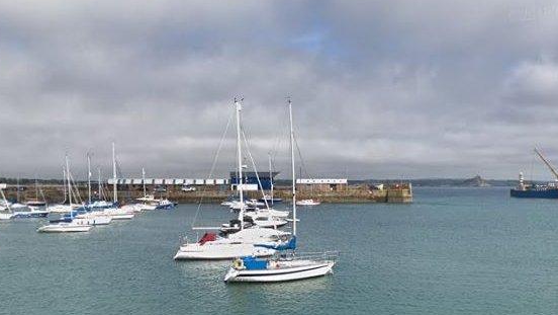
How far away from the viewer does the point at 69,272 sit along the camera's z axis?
1944 inches

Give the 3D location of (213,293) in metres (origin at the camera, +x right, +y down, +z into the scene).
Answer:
(-4.50, 9.71, 39.84)

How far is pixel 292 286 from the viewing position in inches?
1624

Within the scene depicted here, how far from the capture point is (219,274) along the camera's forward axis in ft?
154

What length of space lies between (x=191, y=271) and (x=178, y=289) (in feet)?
23.5

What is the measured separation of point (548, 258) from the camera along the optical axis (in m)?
51.3

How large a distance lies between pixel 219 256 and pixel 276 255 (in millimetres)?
7711

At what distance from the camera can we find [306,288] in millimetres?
40295

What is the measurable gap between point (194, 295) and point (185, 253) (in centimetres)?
1556

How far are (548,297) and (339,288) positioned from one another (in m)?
14.6

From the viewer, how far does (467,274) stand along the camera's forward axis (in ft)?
144

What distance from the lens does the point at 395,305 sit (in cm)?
3442

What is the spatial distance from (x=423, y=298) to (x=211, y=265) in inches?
874

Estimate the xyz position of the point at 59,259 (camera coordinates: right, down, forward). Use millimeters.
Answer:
(-21524, 10232, 57564)

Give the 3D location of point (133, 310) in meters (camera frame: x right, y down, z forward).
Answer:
(-8.81, 9.50, 35.23)

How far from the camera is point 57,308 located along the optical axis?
36.4 meters

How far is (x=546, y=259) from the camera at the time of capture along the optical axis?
50702 mm
